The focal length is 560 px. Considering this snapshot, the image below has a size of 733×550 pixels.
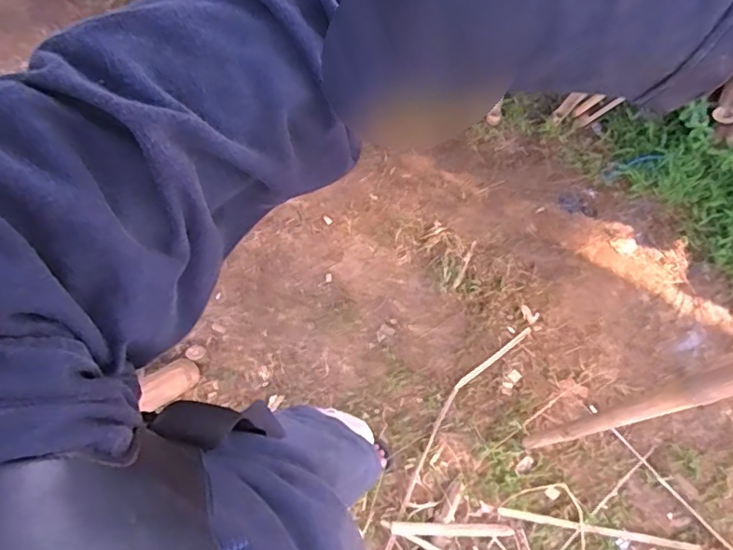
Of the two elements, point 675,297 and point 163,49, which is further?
point 675,297

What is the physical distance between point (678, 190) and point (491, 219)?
590 mm

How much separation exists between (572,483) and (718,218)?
0.955 m

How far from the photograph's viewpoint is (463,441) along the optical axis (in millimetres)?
1559

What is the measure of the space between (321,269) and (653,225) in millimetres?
1039

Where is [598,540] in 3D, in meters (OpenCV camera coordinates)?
(0.594, 0.680, 1.448)

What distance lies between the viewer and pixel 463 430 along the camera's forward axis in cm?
156.6

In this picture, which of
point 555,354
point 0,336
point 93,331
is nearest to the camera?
point 0,336

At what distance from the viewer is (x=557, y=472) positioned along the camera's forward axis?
59.01 inches

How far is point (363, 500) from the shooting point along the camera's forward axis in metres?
1.507

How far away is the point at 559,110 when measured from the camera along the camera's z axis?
1882 mm

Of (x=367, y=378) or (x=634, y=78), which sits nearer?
(x=634, y=78)

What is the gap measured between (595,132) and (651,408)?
1.295 metres

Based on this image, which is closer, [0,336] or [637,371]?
[0,336]

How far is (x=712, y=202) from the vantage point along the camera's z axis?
1.771m

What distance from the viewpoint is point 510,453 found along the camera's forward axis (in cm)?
153.8

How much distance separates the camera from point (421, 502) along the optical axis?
4.880ft

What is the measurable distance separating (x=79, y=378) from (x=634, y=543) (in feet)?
5.293

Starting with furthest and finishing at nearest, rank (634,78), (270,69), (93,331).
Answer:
(634,78) > (270,69) > (93,331)

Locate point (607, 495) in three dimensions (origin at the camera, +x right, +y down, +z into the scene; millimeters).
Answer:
(634, 580, 1486)

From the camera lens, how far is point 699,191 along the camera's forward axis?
1.776 m

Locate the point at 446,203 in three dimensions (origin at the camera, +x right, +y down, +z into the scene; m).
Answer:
(0.254, -0.228, 1.802)

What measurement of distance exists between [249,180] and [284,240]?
1.549 metres
